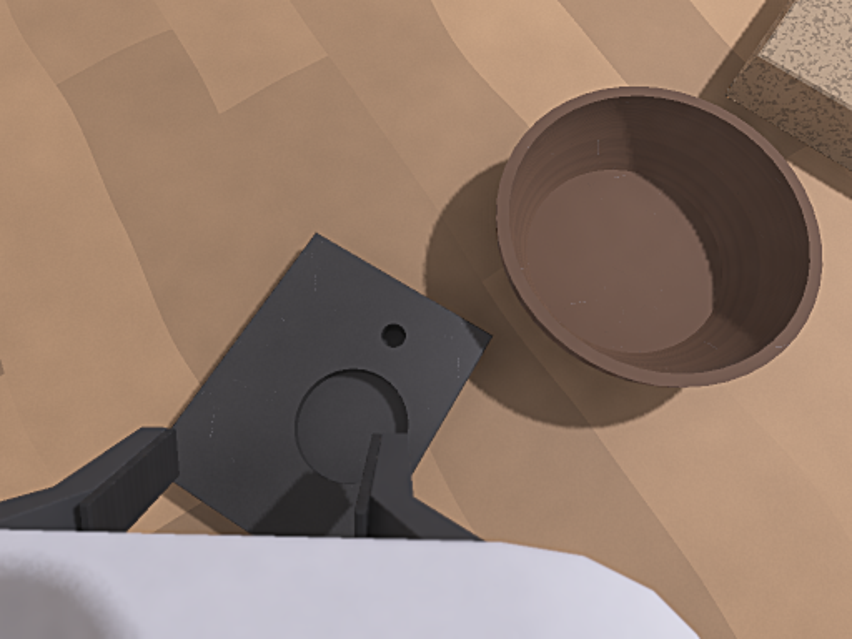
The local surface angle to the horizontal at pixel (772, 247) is 66 degrees.
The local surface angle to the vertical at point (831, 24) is 90 degrees.
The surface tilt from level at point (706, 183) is 58 degrees.
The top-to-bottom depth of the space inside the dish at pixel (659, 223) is 0.024 m.
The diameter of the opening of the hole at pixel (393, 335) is 0.007 m.
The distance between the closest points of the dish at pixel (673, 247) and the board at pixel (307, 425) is 0.012 m.
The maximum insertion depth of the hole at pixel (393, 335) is 0.007 m.
